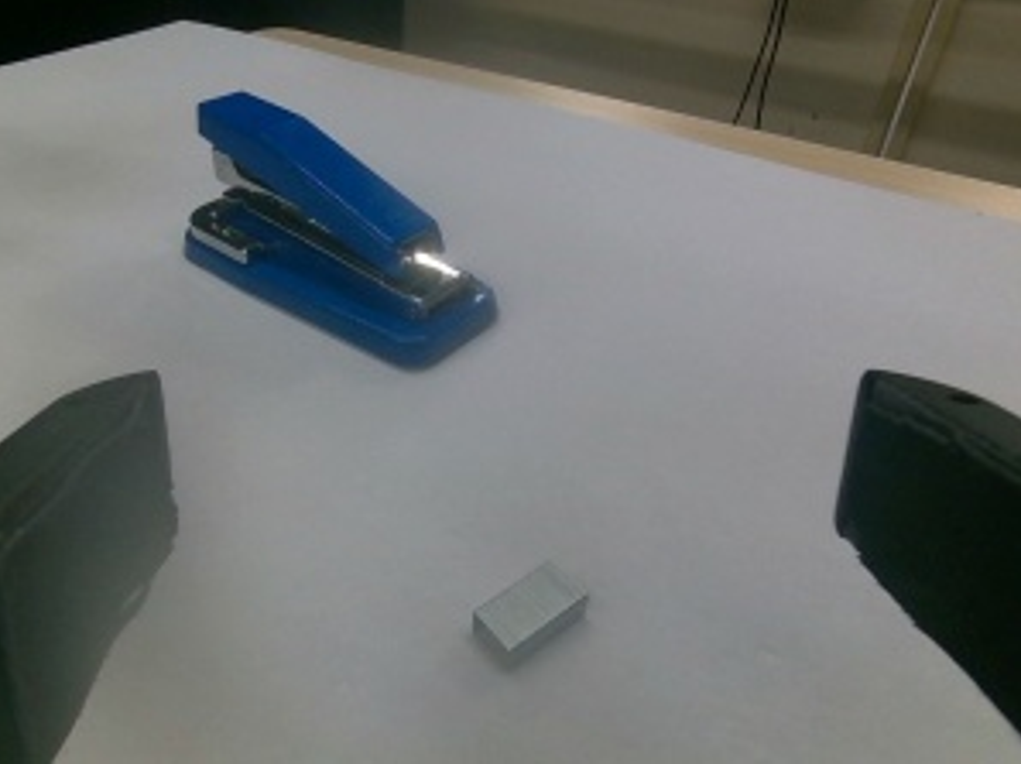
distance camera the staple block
0.167 metres.
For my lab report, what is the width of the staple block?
0.014 metres.
